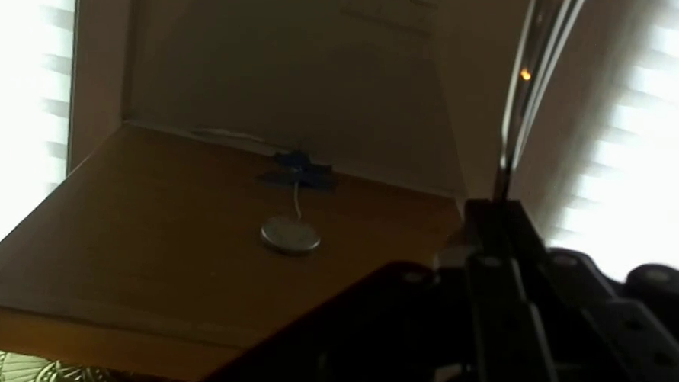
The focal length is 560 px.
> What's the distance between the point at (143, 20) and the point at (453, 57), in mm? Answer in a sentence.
The direct distance between the point at (143, 20) and the point at (453, 57) works out to 341 millimeters.
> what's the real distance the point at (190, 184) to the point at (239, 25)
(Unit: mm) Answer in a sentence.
From the point at (190, 184) to the point at (239, 25) it is 184 millimeters.
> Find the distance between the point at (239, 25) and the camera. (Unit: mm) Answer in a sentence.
From where the picture was taken, the point at (239, 25) is about 614 millimeters away.
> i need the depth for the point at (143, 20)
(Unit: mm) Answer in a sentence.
The distance from the camera to the point at (143, 20) is 614 millimeters.
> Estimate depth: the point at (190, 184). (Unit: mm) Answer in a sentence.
The photo places the point at (190, 184) at a depth of 568 millimeters.
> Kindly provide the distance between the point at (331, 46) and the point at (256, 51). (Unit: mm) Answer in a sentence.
The vector from the point at (331, 46) to the point at (256, 51) has a length of 84 millimeters.
